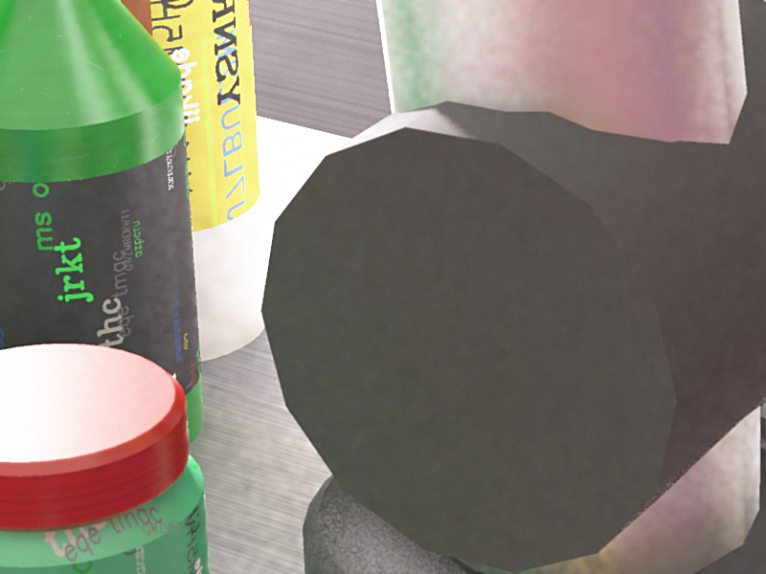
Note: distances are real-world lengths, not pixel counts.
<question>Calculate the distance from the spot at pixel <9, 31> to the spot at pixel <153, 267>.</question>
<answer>roughly 0.073 m</answer>
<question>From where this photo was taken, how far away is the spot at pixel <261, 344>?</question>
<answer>roughly 0.952 m</answer>
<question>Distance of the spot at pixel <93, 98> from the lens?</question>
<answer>roughly 0.841 m</answer>
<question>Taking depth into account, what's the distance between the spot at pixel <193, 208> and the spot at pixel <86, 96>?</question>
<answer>roughly 0.090 m</answer>
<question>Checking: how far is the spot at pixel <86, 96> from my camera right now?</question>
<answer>roughly 0.841 m</answer>
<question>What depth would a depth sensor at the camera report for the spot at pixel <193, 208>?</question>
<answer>roughly 0.924 m</answer>
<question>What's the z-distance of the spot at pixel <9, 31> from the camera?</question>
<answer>roughly 0.845 m</answer>
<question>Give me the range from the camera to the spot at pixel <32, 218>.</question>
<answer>roughly 0.848 m</answer>
